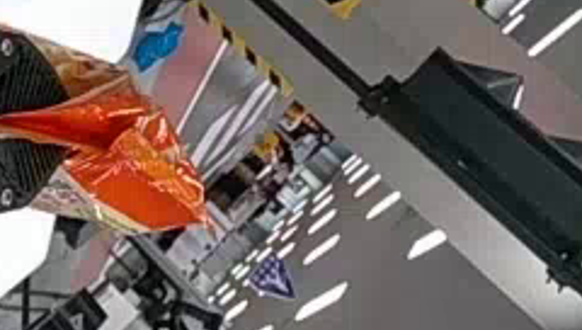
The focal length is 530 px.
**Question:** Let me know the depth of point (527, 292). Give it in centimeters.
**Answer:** Depth: 284.0cm.

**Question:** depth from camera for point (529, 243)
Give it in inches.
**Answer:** It's 66.2in away.

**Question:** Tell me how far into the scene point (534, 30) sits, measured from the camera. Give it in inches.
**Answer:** It's roughly 376.2in from the lens.

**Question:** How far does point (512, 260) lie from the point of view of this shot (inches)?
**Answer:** About 109.3in.

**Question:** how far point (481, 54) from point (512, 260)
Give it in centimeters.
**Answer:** It's about 104.2cm.

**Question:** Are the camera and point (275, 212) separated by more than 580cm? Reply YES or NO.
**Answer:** YES

